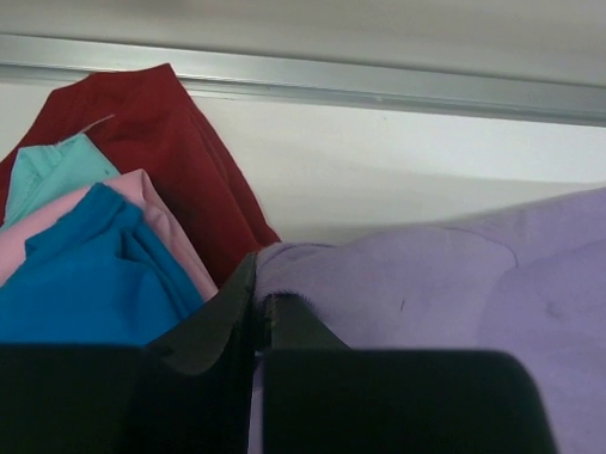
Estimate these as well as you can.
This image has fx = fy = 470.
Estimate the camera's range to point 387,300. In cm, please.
Somewhere near 27 cm.
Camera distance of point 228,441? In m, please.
Estimated at 0.06 m.
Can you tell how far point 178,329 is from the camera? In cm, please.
It's about 9 cm away.
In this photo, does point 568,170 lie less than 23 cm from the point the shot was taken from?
nope
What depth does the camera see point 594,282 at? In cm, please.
Maybe 33 cm.
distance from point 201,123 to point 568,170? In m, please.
I get 0.27 m.
